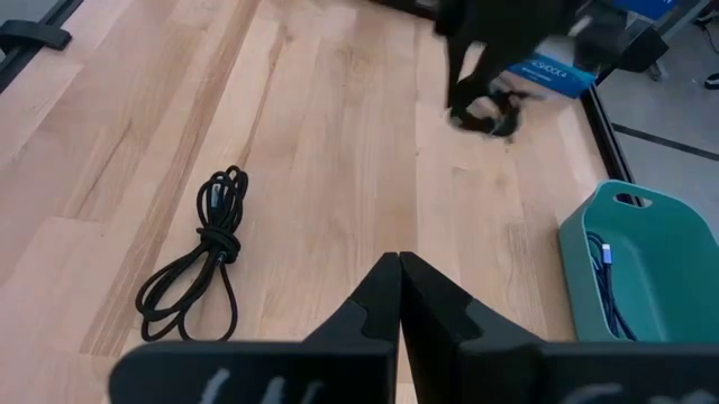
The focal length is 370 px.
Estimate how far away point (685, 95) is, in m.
2.463
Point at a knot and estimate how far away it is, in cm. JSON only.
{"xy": [216, 236], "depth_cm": 29.3}
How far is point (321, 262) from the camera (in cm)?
33.8
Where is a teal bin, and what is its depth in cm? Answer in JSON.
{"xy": [657, 236], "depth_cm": 42.6}
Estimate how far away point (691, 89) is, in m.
2.533
